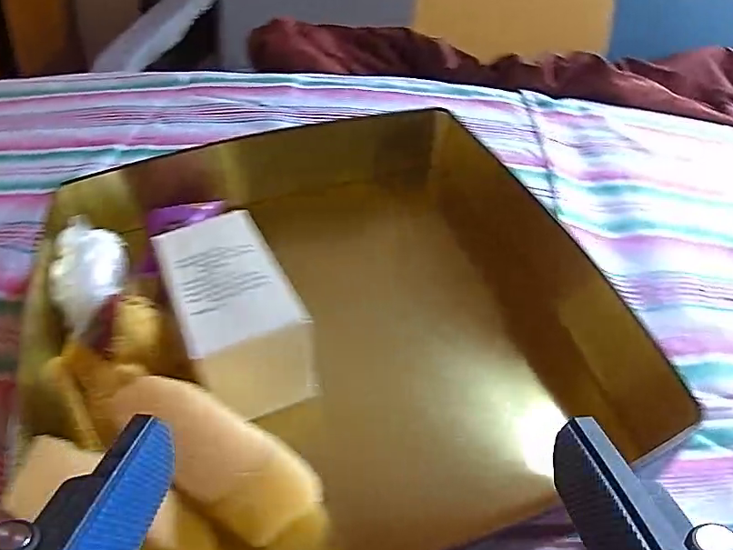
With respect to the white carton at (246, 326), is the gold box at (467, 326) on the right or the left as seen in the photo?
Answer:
right
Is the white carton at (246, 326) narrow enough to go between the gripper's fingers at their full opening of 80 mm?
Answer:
yes
